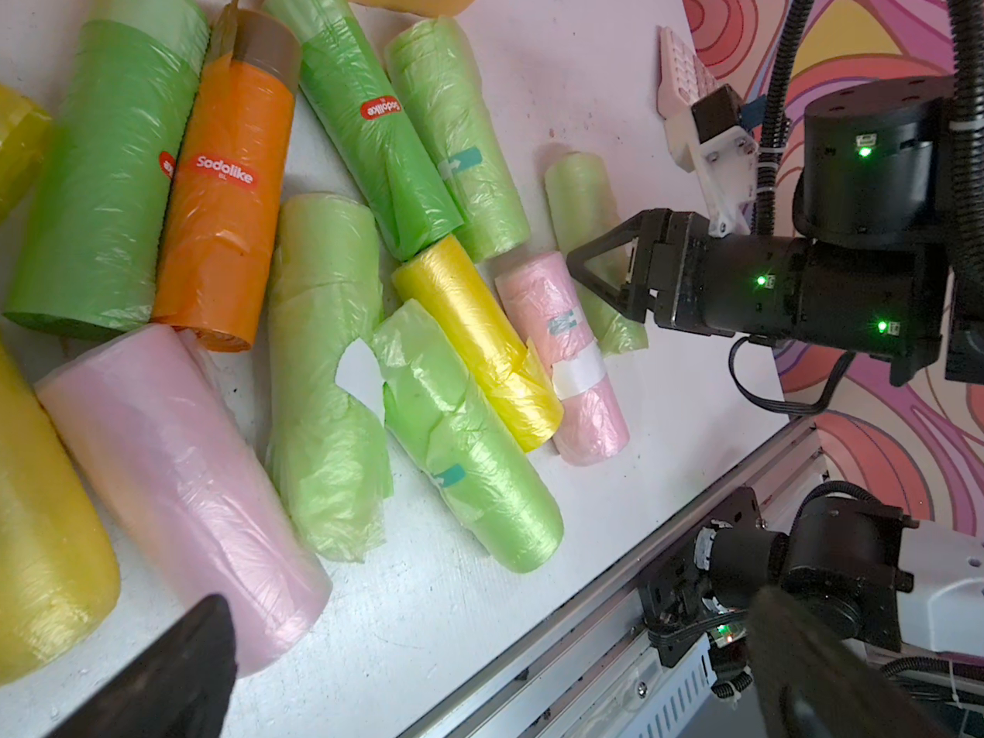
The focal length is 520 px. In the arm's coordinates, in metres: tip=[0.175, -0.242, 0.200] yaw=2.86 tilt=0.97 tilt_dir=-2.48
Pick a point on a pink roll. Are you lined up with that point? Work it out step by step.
Pink roll: pixel (144, 424)
Going straight down, the gripper lands at: (246, 551)
Error right in the image: about -0.039 m
Error up in the image: about 0.043 m
Image right, in the arm's axes = (cos(yaw), sin(yaw)) = (cos(2.86), sin(2.86)) = (-0.961, 0.278)
Image up, in the arm's axes = (-sin(yaw), cos(yaw)) = (-0.278, -0.961)
Move = error right * image right + error up * image up = -0.039 * (-0.961, 0.278) + 0.043 * (-0.278, -0.961) = (0.026, -0.052) m
New position = tip + move = (0.175, -0.242) + (0.026, -0.052) = (0.201, -0.294) m
Distance to move = sqrt(0.026^2 + (-0.052)^2) = 0.058 m
Lined up (within 0.02 m)? 0.058 >= 0.02, so no
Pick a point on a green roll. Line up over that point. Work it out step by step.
Green roll: pixel (87, 263)
Going straight down, the gripper lands at: (246, 551)
Error right in the image: about -0.064 m
Error up in the image: about 0.097 m
Image right, in the arm's axes = (cos(yaw), sin(yaw)) = (cos(2.86), sin(2.86)) = (-0.961, 0.278)
Image up, in the arm's axes = (-sin(yaw), cos(yaw)) = (-0.278, -0.961)
Move = error right * image right + error up * image up = -0.064 * (-0.961, 0.278) + 0.097 * (-0.278, -0.961) = (0.035, -0.111) m
New position = tip + move = (0.175, -0.242) + (0.035, -0.111) = (0.210, -0.353) m
Distance to move = sqrt(0.035^2 + (-0.111)^2) = 0.116 m
Lined up to begin with (within 0.02 m)? 0.116 >= 0.02, so no
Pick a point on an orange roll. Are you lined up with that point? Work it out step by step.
Orange roll: pixel (232, 159)
Going straight down, the gripper lands at: (246, 551)
Error right in the image: about -0.022 m
Error up in the image: about 0.151 m
Image right, in the arm's axes = (cos(yaw), sin(yaw)) = (cos(2.86), sin(2.86)) = (-0.961, 0.278)
Image up, in the arm's axes = (-sin(yaw), cos(yaw)) = (-0.278, -0.961)
Move = error right * image right + error up * image up = -0.022 * (-0.961, 0.278) + 0.151 * (-0.278, -0.961) = (-0.021, -0.151) m
New position = tip + move = (0.175, -0.242) + (-0.021, -0.151) = (0.154, -0.393) m
Distance to move = sqrt((-0.021)^2 + (-0.151)^2) = 0.152 m
Lined up (within 0.02 m)? 0.152 >= 0.02, so no
